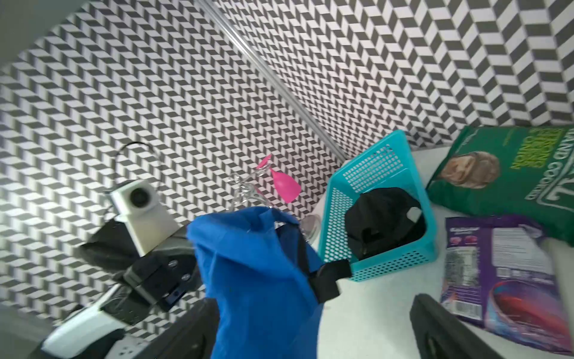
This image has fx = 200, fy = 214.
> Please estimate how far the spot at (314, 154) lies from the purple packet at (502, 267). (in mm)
around 681 millimeters
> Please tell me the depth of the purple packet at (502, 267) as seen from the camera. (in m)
around 0.272 meters
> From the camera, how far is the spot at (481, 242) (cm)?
around 30.7 centimeters
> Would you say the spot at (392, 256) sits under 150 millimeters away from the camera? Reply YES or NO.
NO
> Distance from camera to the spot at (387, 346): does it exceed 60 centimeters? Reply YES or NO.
NO
